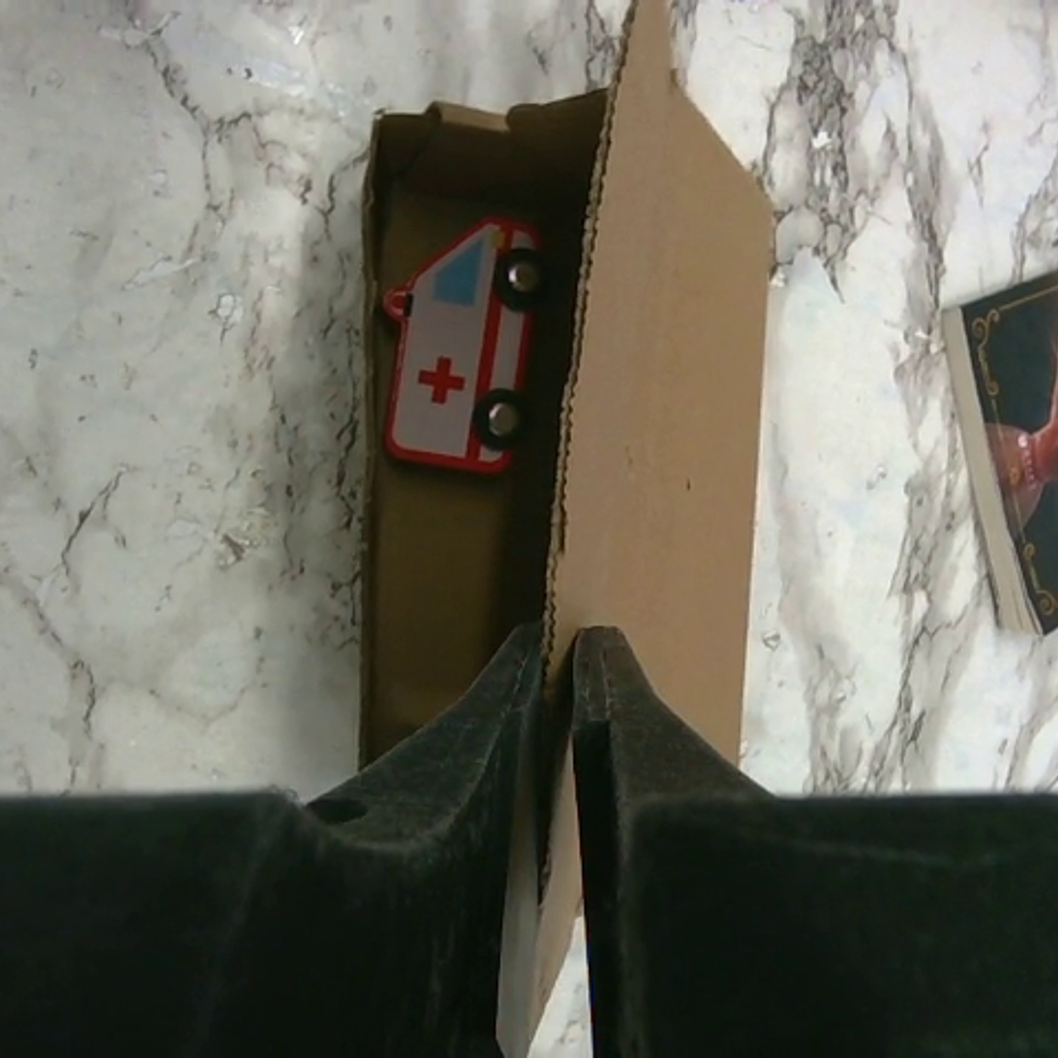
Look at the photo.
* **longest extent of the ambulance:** 2.6 inches
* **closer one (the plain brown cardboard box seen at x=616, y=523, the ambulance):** the plain brown cardboard box
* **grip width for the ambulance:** 1.4 inches
